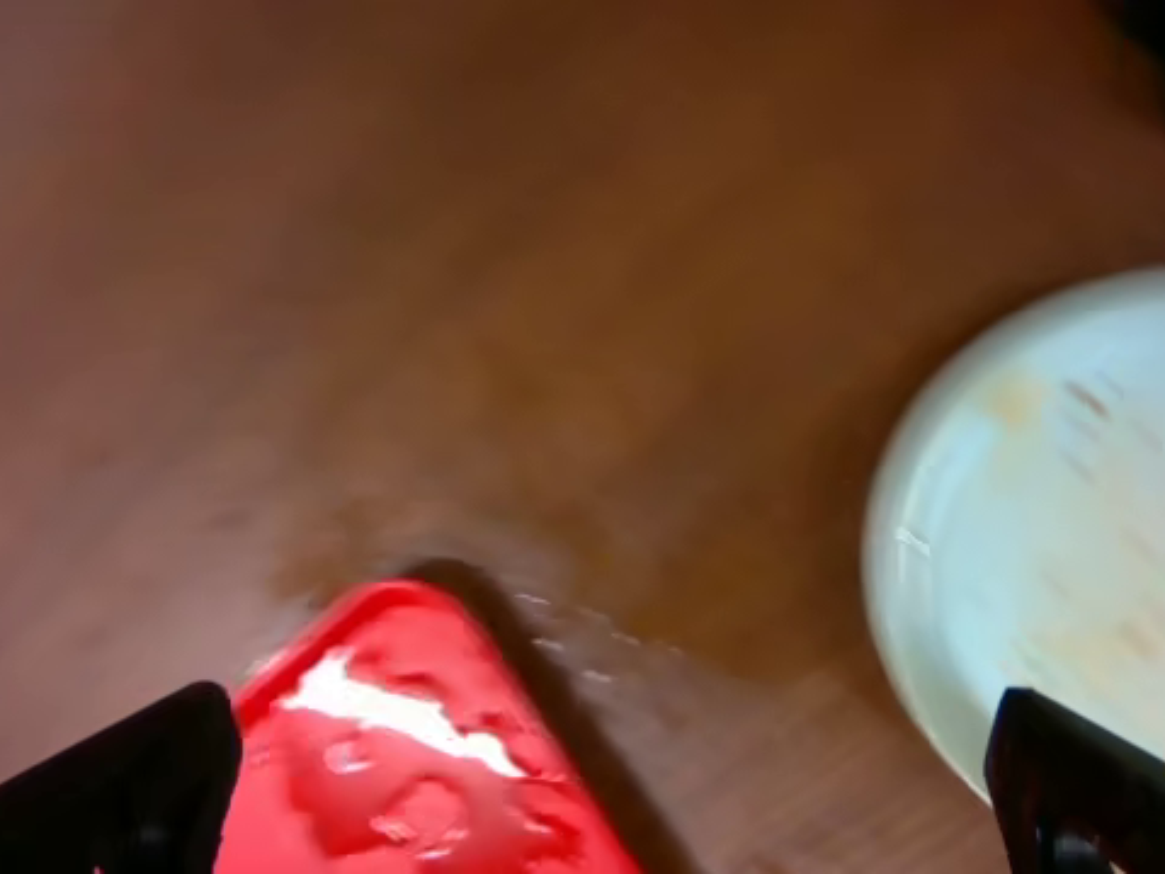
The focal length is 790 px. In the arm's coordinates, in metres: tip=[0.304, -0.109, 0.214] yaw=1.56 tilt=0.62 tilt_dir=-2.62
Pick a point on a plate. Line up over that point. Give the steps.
Plate: pixel (1129, 559)
Going straight down, the gripper lands at: (809, 577)
Gap right in the picture ≈ 0.105 m
Gap up in the picture ≈ 0.009 m
Picture right, in the arm's axes = (cos(yaw), sin(yaw)) = (cos(1.56), sin(1.56)) = (0.011, 1.000)
Picture up, in the arm's axes = (-sin(yaw), cos(yaw)) = (-1.000, 0.011)
Move = gap right × picture right + gap up × picture up = 0.105 × (0.011, 1.000) + 0.009 × (-1.000, 0.011) = (-0.008, 0.105) m
Target = tip + move = (0.304, -0.109) + (-0.008, 0.105) = (0.296, -0.004) m
Distance to move = √((-0.008)² + 0.105²) = 0.105 m
Lined up before the move (within 0.02 m)? 0.105 ≥ 0.02, so no
